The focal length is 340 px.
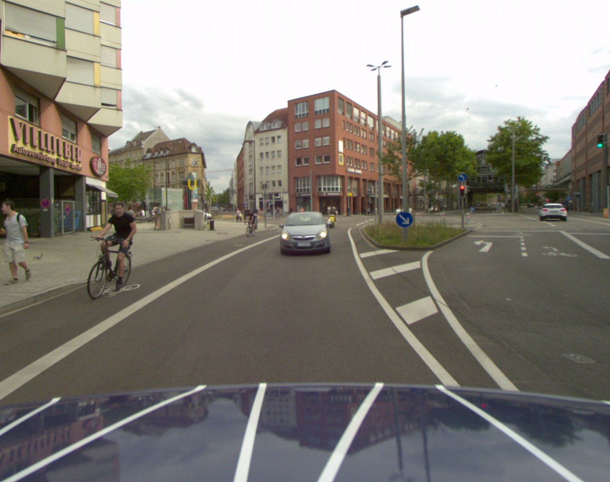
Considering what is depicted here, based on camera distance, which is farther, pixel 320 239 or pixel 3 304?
pixel 320 239

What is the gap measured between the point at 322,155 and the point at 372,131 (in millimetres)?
19399

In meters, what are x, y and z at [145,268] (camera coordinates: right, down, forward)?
(-5.02, 0.85, 10.27)

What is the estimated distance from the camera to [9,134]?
11872mm

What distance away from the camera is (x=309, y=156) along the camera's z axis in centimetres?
6382

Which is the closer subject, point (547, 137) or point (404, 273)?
point (404, 273)

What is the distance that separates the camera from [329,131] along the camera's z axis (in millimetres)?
60941

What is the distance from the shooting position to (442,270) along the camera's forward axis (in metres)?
9.50

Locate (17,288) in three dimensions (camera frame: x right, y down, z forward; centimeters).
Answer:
(-631, 105, 688)

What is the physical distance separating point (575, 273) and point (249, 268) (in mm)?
8063

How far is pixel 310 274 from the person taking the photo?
8.96 metres

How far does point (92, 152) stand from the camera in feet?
67.7

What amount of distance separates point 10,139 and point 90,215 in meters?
9.62

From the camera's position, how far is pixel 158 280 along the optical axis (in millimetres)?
8438

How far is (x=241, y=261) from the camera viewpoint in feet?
36.7

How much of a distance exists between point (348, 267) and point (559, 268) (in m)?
5.40

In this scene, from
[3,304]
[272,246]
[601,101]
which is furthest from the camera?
[601,101]

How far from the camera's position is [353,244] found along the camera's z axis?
15.9m

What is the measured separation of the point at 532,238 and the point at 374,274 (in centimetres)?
1357

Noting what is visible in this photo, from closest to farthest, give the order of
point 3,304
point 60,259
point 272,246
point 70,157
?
point 3,304 → point 60,259 → point 272,246 → point 70,157

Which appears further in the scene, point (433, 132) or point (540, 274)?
point (433, 132)

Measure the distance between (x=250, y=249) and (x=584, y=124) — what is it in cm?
8841

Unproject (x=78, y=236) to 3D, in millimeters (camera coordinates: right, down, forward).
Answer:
(-12926, -240, 18094)
